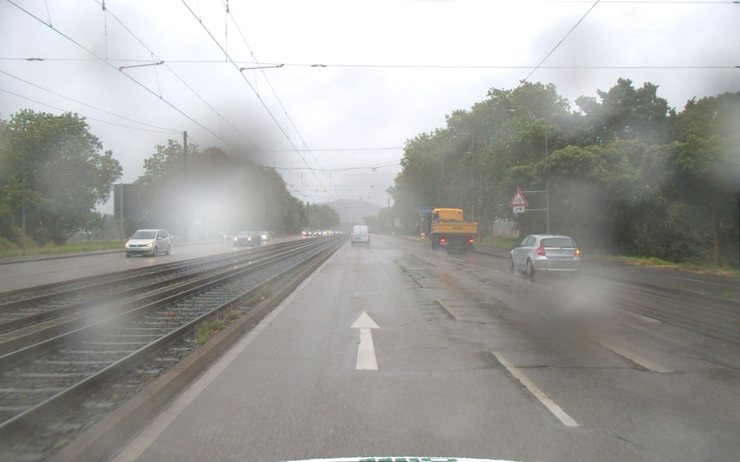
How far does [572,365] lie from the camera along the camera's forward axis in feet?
23.0

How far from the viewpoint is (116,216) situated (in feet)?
195

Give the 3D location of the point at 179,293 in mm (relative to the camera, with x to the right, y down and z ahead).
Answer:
(-5064, 1621, 16063)

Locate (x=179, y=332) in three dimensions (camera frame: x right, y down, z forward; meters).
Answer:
(-2.86, 1.45, 9.03)

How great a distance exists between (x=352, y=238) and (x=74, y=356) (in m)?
47.8

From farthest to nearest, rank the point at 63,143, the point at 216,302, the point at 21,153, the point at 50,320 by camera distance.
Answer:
the point at 63,143 > the point at 21,153 > the point at 216,302 > the point at 50,320

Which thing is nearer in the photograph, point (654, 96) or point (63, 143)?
point (654, 96)

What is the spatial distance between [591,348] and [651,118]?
42595 mm

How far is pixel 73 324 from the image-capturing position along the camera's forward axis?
1030cm

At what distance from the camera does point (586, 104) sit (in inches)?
1894

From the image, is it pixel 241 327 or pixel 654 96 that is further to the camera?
pixel 654 96

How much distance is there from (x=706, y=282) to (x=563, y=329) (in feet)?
31.5

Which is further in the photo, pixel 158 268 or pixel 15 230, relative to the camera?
pixel 15 230

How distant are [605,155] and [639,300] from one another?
55.2 ft

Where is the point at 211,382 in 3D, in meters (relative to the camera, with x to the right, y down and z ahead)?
(-1.65, 1.48, 6.24)

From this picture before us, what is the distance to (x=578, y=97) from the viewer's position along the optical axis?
4839cm

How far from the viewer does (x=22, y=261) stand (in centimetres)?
3327

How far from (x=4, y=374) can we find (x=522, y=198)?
35.5m

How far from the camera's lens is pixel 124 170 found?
7876 cm

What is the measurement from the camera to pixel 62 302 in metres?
14.2

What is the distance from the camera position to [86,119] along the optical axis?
76858mm

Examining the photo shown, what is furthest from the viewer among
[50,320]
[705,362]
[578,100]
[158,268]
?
[578,100]

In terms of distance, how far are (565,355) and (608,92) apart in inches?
1839
